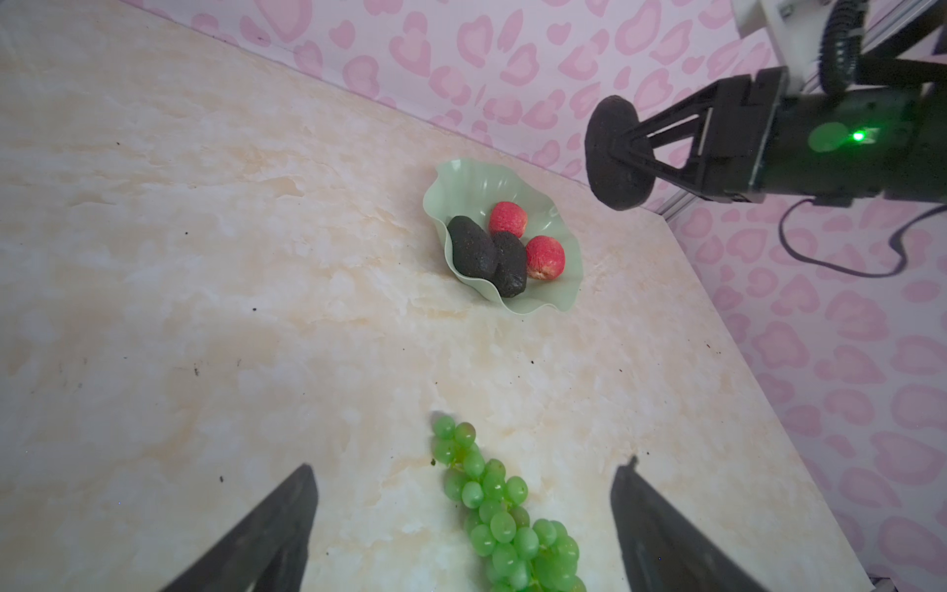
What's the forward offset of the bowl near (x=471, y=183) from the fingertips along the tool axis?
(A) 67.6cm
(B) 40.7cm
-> (B) 40.7cm
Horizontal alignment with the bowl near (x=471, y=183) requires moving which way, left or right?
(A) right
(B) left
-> (A) right
